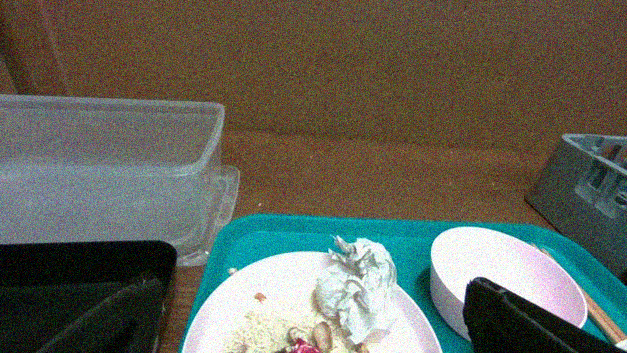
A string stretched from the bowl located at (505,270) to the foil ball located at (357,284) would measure 6.7 inches.
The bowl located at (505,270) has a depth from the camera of 12.3 inches.
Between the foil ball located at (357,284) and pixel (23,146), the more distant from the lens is pixel (23,146).
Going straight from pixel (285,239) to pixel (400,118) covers 14.3 inches.
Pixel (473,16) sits 20.2 inches from the camera.
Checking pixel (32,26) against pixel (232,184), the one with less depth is pixel (232,184).
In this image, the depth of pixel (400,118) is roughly 23.7 inches.
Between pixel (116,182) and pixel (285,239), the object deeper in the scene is pixel (285,239).
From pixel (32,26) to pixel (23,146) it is 9.9 inches.
